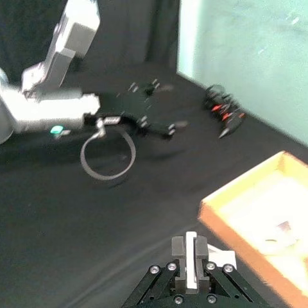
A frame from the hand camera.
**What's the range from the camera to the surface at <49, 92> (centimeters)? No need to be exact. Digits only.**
32

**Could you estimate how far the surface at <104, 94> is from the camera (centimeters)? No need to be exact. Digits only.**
36

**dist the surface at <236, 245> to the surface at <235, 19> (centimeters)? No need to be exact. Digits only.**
84

